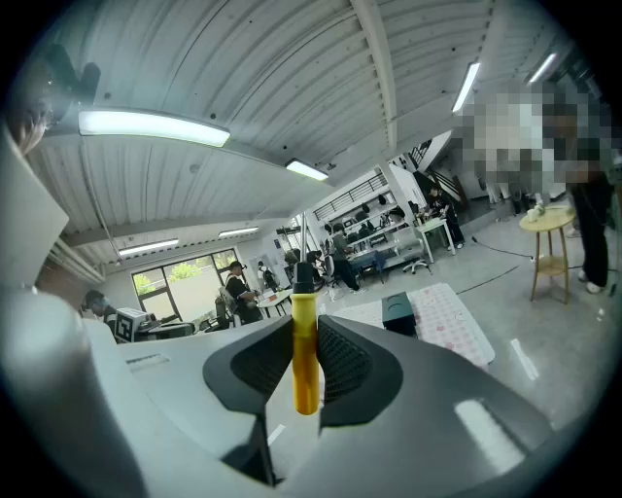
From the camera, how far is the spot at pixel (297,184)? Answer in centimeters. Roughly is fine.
That's 339 centimeters.
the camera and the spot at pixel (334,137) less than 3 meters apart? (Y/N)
Y
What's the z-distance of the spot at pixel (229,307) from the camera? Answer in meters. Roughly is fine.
I'd estimate 2.00 meters.
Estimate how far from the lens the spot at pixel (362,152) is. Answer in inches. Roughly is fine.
The depth is 116 inches.
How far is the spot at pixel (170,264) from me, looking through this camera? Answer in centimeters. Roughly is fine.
The camera is 371 centimeters from the spot at pixel (170,264).
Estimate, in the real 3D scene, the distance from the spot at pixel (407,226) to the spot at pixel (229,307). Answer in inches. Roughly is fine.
approx 154 inches
